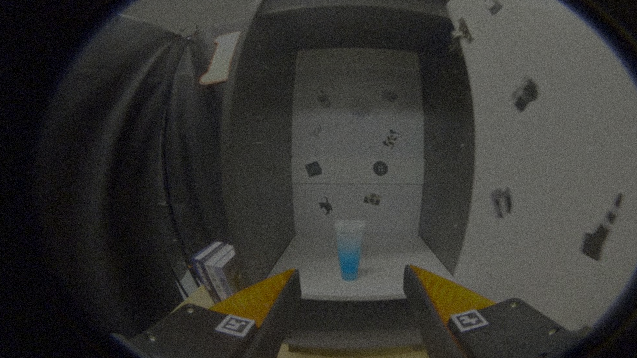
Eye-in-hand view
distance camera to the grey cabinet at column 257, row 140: 353 millimetres
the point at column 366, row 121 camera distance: 534 millimetres
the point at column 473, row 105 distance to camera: 245 millimetres
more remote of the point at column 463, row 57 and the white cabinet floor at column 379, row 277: the white cabinet floor at column 379, row 277
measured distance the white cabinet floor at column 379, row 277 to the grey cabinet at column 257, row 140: 353 millimetres
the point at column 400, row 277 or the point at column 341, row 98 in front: the point at column 400, row 277
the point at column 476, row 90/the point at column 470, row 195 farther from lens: the point at column 470, row 195
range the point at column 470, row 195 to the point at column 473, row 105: 166 millimetres
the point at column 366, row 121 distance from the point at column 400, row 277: 435 millimetres
